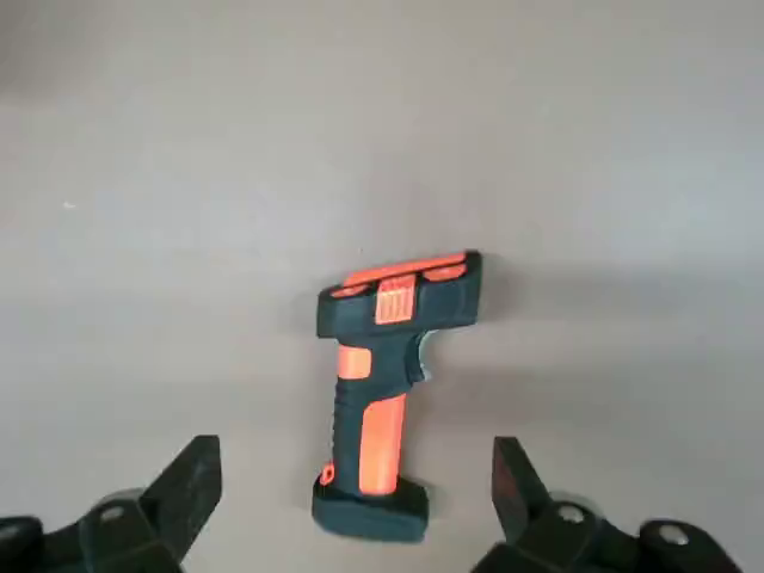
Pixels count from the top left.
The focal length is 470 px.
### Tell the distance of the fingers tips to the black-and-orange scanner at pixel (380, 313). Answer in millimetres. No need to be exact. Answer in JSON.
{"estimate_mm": 120}

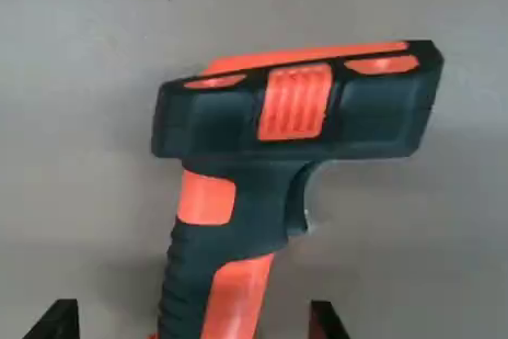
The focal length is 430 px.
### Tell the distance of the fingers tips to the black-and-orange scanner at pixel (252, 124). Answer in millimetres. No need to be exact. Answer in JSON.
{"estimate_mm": 70}

